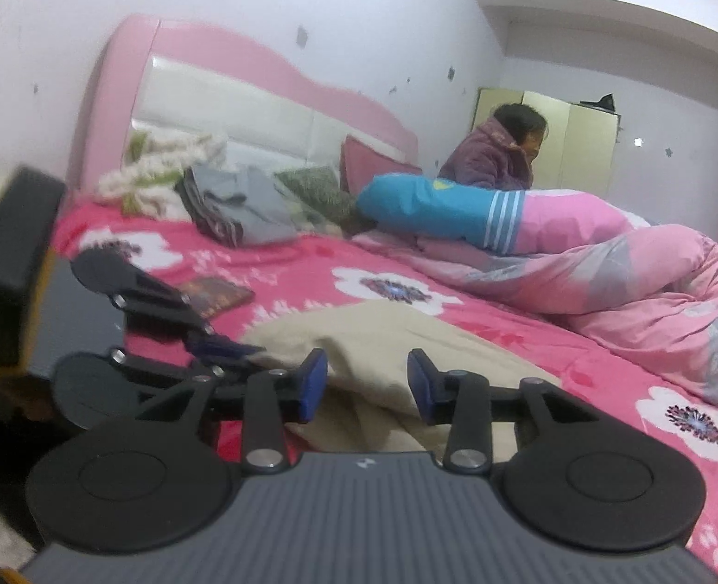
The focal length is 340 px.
Q: the depth at the spot at pixel column 594, row 136?
A) 3459 millimetres B) 6736 millimetres C) 1776 millimetres
A: C)
Q: the depth at the spot at pixel column 222, row 201?
A) 1428 millimetres B) 307 millimetres C) 662 millimetres
A: C)
Q: the depth at the spot at pixel column 267, row 60?
A) 1387 millimetres B) 943 millimetres
A: B)
Q: the depth at the spot at pixel column 200, row 181?
A) 1321 millimetres B) 933 millimetres C) 659 millimetres D) 1870 millimetres
A: C)
